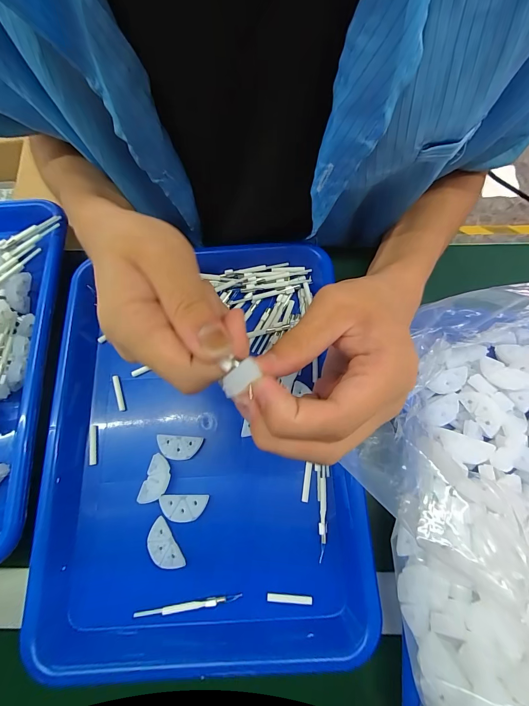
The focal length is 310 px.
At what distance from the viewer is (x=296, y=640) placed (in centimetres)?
22.3

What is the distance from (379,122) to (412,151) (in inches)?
1.99

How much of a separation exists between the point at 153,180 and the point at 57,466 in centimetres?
23.9

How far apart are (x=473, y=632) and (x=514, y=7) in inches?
12.62

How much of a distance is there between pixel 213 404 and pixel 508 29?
0.291 meters

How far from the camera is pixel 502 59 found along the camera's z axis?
155 millimetres

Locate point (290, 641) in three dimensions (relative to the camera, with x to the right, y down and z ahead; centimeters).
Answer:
(1.9, 20.5, 22.3)

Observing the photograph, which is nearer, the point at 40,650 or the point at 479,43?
the point at 479,43

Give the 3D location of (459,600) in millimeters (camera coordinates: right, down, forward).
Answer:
(118, 150, 190)

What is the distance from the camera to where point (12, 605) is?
0.255m

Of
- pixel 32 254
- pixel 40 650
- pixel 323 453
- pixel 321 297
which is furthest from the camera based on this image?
pixel 32 254

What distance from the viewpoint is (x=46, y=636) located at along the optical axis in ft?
0.713

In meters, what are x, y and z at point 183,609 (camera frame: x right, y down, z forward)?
(-0.061, 0.192, 0.235)

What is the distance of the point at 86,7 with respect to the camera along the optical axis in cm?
14.7

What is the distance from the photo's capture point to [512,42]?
15.0 centimetres

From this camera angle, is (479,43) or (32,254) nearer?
(479,43)

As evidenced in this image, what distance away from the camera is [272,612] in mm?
234

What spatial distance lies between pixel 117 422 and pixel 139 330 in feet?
0.561

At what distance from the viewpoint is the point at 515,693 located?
16.7cm

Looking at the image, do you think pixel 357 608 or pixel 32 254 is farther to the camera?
pixel 32 254

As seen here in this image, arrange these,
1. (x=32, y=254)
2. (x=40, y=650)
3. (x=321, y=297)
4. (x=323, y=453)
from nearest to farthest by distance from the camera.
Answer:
(x=323, y=453), (x=321, y=297), (x=40, y=650), (x=32, y=254)

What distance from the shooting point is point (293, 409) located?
13.1cm

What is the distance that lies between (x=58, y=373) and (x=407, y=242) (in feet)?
1.012
